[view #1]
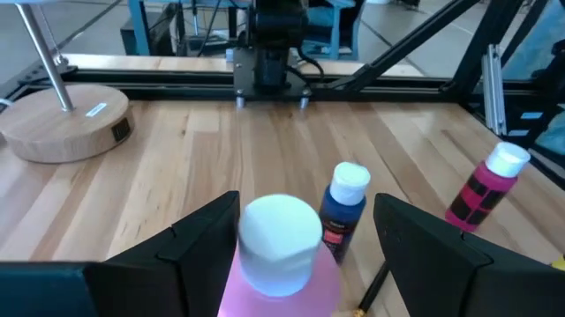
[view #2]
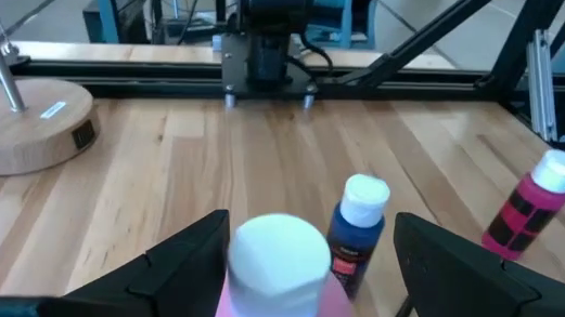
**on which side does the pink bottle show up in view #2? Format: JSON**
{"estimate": "right"}

